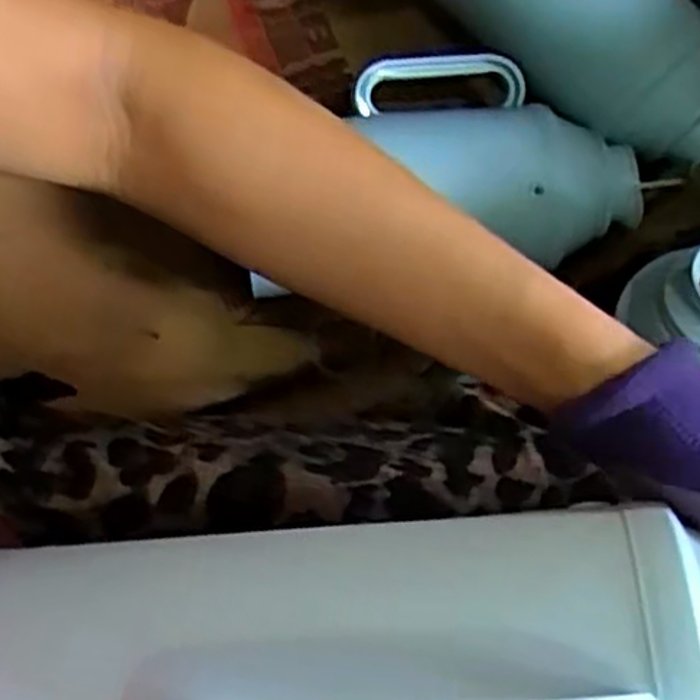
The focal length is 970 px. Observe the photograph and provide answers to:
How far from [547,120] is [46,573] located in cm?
58.6

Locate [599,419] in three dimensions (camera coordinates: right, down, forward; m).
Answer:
(0.091, 0.025, 0.352)

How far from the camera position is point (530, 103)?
0.84 m

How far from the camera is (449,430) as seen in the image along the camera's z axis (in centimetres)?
46.5

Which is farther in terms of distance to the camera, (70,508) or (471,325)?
(70,508)

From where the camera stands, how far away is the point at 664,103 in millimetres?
818

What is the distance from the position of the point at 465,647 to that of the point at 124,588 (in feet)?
0.44

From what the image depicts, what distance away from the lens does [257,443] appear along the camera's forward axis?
47.7cm

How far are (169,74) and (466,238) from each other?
5.17 inches

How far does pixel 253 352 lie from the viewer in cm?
88.6

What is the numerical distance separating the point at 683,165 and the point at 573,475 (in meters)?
0.53

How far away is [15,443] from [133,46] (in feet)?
0.76

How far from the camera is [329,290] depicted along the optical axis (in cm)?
39.8

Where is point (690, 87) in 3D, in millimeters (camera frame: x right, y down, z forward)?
(291, -225, 822)

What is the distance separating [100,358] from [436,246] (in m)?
0.59

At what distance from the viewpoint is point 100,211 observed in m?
0.84

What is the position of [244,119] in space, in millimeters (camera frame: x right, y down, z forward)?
(-41, -90, 374)

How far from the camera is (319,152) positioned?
14.66 inches

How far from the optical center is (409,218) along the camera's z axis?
0.37 meters
